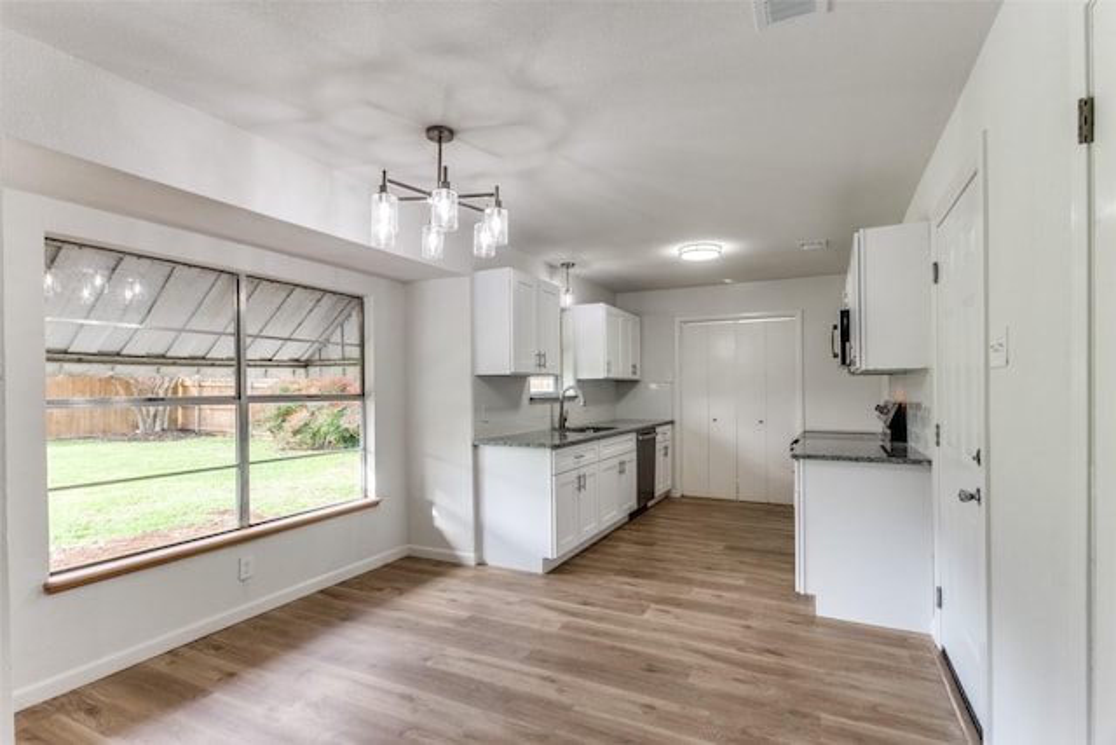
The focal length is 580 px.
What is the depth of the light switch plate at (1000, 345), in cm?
184.3
